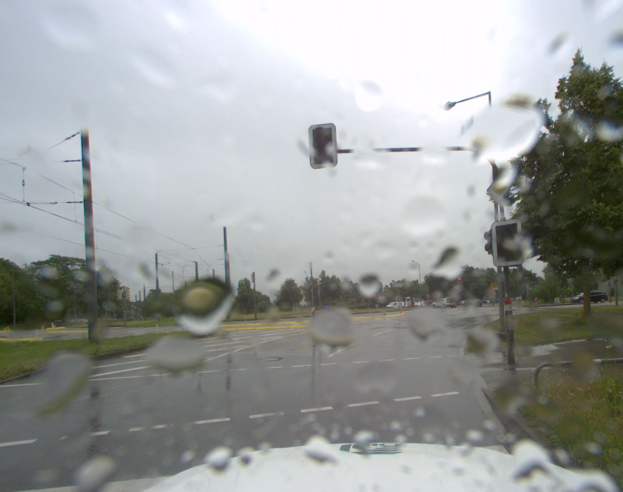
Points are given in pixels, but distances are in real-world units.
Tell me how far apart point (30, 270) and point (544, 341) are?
307 ft

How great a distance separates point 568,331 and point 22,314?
94.1 m

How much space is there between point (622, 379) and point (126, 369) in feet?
32.8

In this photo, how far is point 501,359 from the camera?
791cm

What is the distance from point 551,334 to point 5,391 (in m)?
15.7

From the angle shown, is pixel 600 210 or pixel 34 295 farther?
pixel 34 295

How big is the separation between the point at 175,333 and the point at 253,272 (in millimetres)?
15107

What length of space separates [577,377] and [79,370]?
10.6 metres

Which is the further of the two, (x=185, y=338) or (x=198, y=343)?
(x=185, y=338)

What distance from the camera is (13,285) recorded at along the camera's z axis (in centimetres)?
7542

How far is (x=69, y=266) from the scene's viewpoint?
8069 cm

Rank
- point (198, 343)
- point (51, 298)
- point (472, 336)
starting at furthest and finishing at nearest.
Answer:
1. point (51, 298)
2. point (198, 343)
3. point (472, 336)

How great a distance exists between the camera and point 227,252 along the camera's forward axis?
121ft

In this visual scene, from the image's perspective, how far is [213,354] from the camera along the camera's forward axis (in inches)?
457

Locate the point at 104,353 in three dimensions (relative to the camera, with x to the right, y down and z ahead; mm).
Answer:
(-5962, 3198, 11693)

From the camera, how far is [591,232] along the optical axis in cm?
1511

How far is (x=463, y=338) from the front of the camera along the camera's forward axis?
13.2 m

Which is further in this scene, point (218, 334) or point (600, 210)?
point (218, 334)

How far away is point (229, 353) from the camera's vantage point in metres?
11.6

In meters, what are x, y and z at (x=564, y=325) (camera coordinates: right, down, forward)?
(11.66, 3.55, 15.47)

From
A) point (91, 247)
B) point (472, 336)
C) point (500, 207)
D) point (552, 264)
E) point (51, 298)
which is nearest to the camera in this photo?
point (500, 207)

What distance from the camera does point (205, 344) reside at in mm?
14582

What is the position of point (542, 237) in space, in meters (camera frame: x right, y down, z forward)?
(10.09, -0.40, 15.27)
